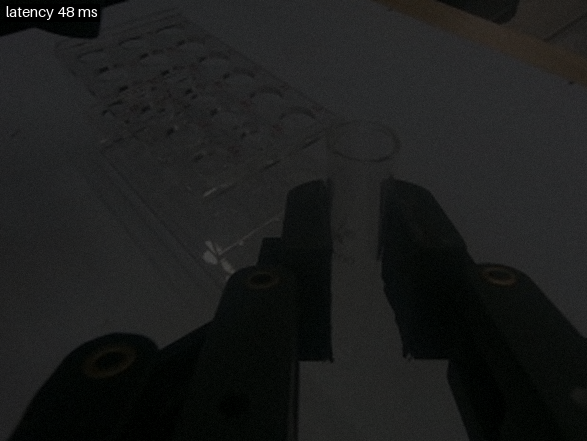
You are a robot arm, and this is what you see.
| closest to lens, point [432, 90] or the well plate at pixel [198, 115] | The well plate at pixel [198, 115]. |
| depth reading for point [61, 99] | 33.2 centimetres. |
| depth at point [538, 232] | 23.6 centimetres. |
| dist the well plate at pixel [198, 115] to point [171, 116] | 1.3 centimetres. |
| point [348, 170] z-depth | 8.7 centimetres. |
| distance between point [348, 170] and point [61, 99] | 32.1 centimetres. |
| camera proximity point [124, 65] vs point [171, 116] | Point [171, 116]. |
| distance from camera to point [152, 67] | 23.3 centimetres. |
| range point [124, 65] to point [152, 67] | 1.5 centimetres. |
